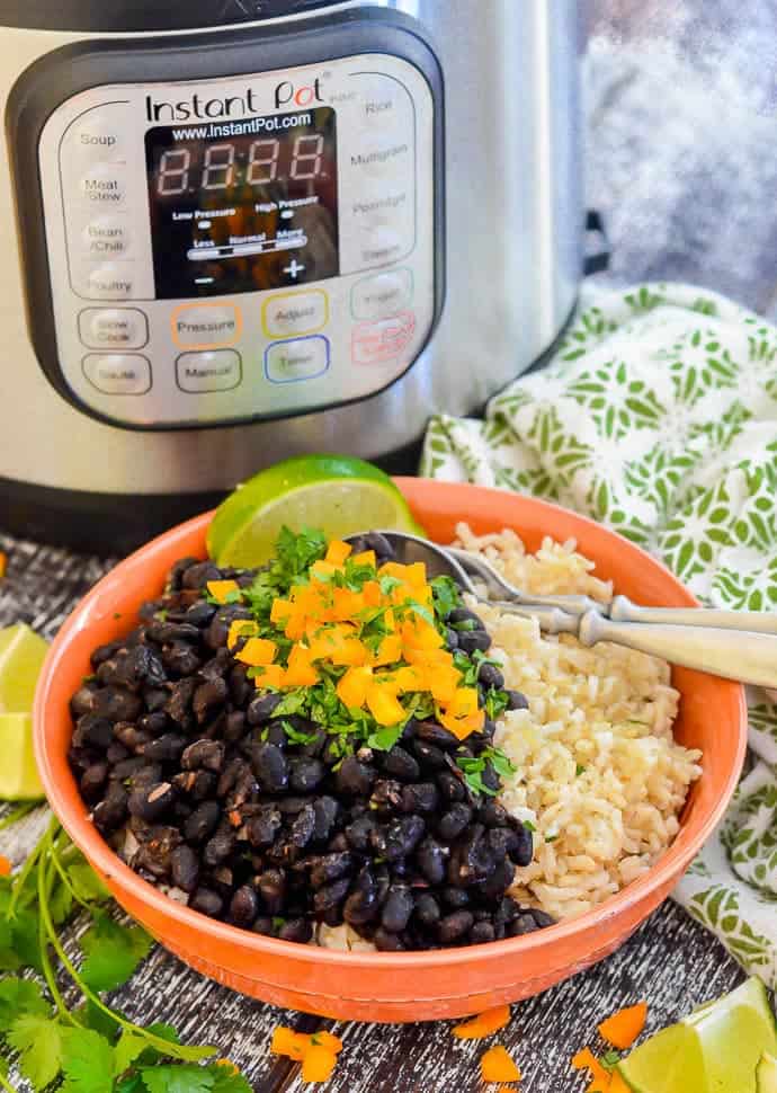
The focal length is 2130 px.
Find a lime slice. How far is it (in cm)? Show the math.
Pixel: (304, 505)
Edges: (210, 527), (394, 487)
Apparent size = sqrt((394 - 210)**2 + (527 - 487)**2) = 188 px
Actual size ~ 5.7 cm
Distance from the camera = focal length * actual size / apparent size = 2130 * 5.7 / 188 = 64.6 cm
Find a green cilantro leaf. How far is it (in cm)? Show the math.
Pixel: (112, 952)
Edges: (91, 987), (127, 926)
Apparent size = sqrt((127 - 91)**2 + (987 - 926)**2) = 71 px
Actual size ~ 1.9 cm
Distance from the camera = focal length * actual size / apparent size = 2130 * 1.9 / 71 = 57.0 cm
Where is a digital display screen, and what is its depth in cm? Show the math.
Pixel: (244, 204)
Edges: (154, 247), (335, 159)
Apparent size = sqrt((335 - 154)**2 + (247 - 159)**2) = 201 px
Actual size ~ 5.8 cm
Distance from the camera = focal length * actual size / apparent size = 2130 * 5.8 / 201 = 61.5 cm
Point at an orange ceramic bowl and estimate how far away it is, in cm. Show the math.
Pixel: (423, 969)
Edges: (52, 806), (733, 783)
Apparent size = sqrt((733 - 52)**2 + (806 - 783)**2) = 681 px
Actual size ~ 17.4 cm
Distance from the camera = focal length * actual size / apparent size = 2130 * 17.4 / 681 = 54.4 cm
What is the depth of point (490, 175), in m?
0.652
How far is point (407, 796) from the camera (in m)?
0.540
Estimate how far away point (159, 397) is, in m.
0.645
